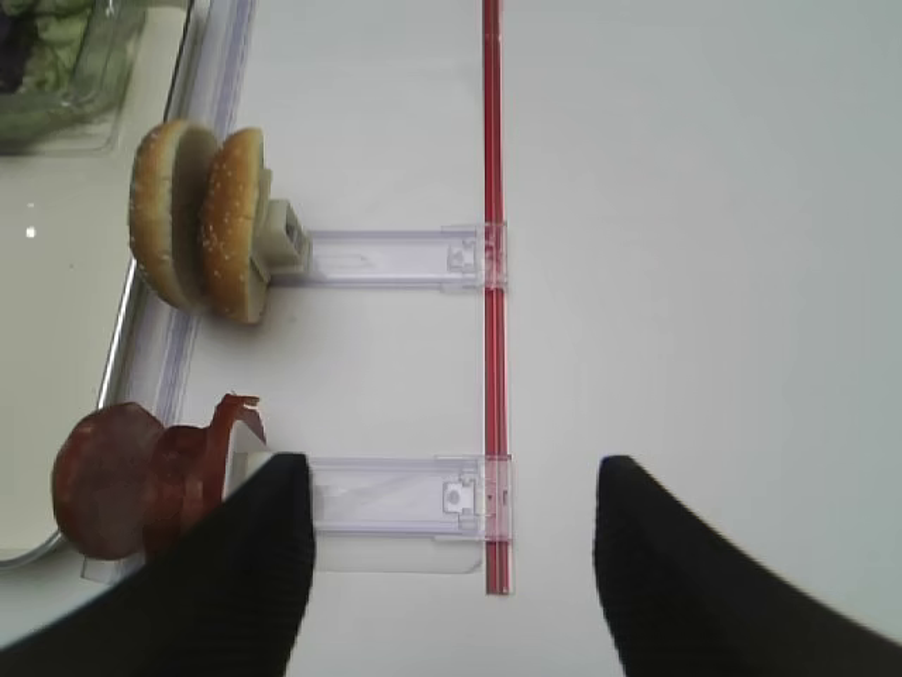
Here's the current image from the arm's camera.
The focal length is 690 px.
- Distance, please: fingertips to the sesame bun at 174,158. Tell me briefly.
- Approximately 0.233 m.
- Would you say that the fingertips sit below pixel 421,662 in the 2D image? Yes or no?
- No.
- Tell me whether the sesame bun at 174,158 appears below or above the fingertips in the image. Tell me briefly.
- The sesame bun at 174,158 appears above the fingertips in the image.
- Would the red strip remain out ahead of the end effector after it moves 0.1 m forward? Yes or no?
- yes
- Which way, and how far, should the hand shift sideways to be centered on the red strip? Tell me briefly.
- Something like 0.023 m to the right.
